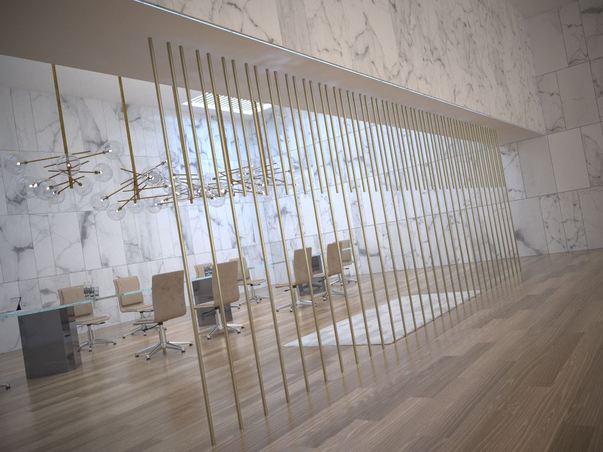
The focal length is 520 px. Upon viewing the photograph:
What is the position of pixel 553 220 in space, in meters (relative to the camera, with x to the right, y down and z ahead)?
(5.34, -0.12, 11.04)

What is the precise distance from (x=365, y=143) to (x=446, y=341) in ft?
31.0

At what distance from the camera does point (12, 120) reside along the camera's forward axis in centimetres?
1014

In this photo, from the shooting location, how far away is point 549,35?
10.8 m

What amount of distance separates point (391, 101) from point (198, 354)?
3.92m

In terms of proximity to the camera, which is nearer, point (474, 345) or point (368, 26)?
point (474, 345)

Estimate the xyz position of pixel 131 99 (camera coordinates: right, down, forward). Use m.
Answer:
(-3.93, -2.92, 12.08)

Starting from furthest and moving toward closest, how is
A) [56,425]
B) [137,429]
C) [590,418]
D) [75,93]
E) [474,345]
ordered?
1. [75,93]
2. [474,345]
3. [56,425]
4. [137,429]
5. [590,418]

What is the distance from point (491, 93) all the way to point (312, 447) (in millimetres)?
6821

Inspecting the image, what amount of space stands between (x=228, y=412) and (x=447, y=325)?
8.83 feet

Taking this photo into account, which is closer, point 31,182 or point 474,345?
point 474,345

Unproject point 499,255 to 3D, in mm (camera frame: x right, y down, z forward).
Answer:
(4447, 656, 11756)

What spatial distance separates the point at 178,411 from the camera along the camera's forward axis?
12.7 ft

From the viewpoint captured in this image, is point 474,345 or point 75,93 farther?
point 75,93

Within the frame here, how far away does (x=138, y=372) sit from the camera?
18.3 feet

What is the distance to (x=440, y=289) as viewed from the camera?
8.31 metres

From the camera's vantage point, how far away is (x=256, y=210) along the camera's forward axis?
12.1ft

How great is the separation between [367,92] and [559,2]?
7465 mm

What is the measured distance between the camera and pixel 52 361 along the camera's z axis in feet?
20.8

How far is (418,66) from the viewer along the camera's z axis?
5.81 m

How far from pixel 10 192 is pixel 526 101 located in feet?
32.6

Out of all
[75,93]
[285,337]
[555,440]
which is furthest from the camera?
[75,93]

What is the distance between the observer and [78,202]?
11.0 meters
